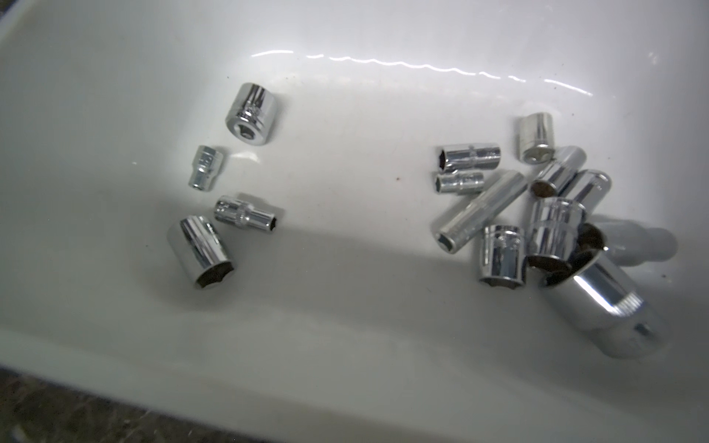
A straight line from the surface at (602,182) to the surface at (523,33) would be 0.072 m long.
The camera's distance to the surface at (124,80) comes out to 0.106 m.
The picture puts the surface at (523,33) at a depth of 0.116 m.
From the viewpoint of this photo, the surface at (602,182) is 0.105 m away.
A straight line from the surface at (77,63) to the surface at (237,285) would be 0.097 m long.
